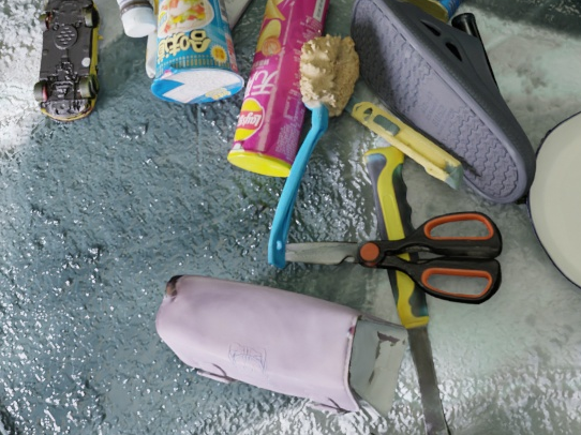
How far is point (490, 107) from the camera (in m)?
1.01
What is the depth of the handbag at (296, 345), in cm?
90.3
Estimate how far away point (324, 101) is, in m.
0.98
